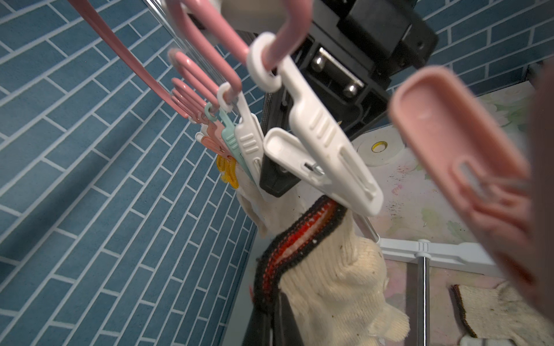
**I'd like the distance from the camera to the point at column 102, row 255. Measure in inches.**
I'd estimate 15.2 inches.

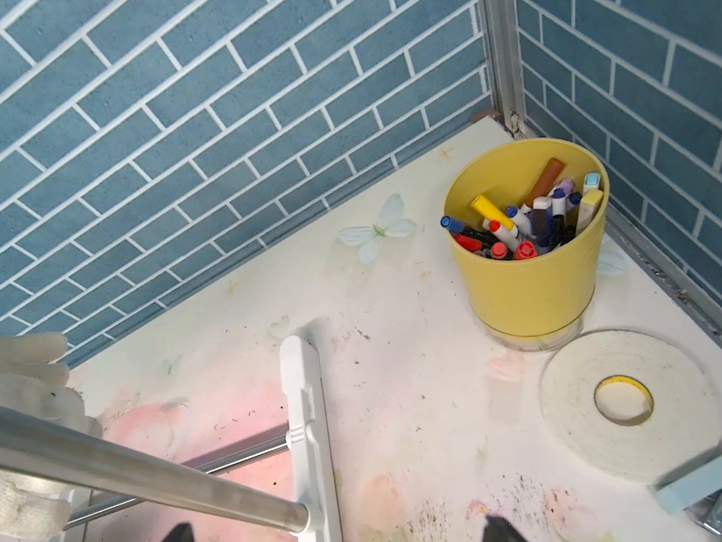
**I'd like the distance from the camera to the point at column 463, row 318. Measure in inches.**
I'd estimate 18.0 inches.

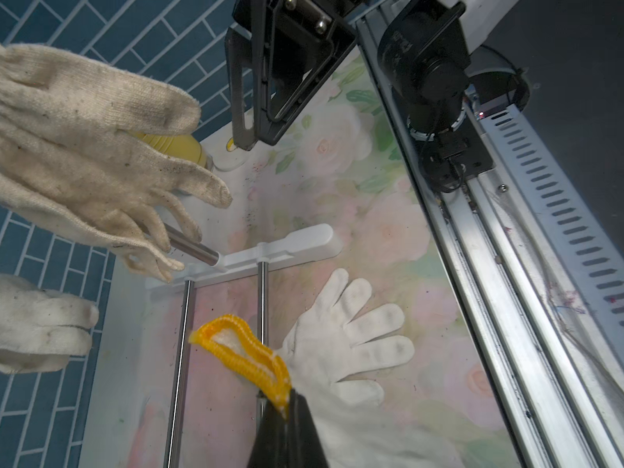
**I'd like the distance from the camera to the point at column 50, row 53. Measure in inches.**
I'd estimate 5.8 inches.

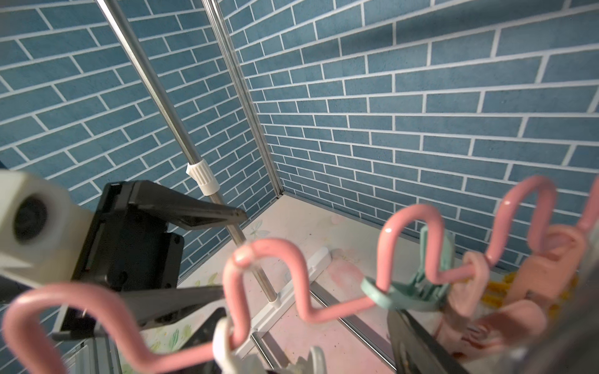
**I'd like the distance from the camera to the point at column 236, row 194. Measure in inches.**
I'd estimate 34.1 inches.

